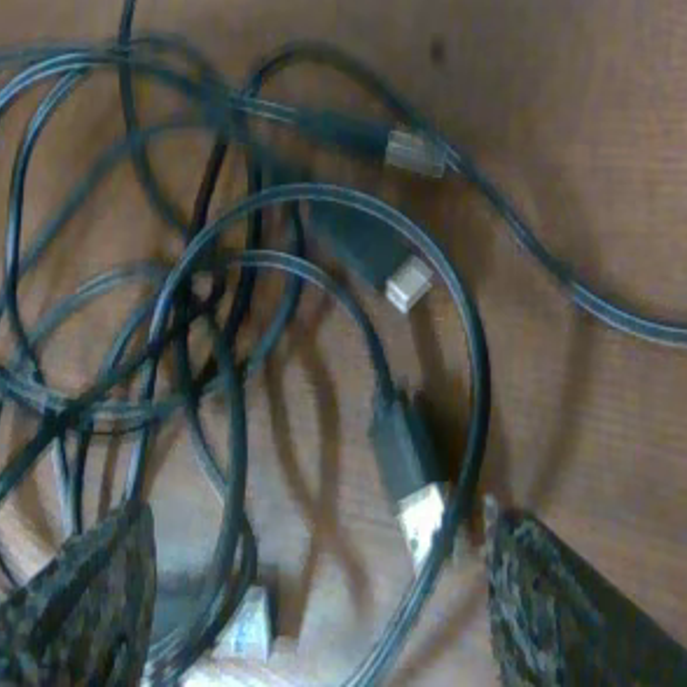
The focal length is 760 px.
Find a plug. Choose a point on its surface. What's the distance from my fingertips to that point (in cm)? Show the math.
Where the fingertips would meet: pixel (328, 542), depth ≈ 9.5 cm
Plug: pixel (396, 431), depth ≈ 14.7 cm
Forward = object depth − fingertip depth = 14.7 − 9.5 = 5.2 cm
Right of the fingertips ≈ 1.3 cm
Down from the fingertips ≈ -0.3 cm
Distance = √(forward² + right² + down²) = √(5.2² + 1.3² + (-0.3)²) = 5.4 cm
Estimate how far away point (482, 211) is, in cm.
15.9
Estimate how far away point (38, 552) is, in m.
0.21
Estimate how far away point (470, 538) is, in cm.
13.9
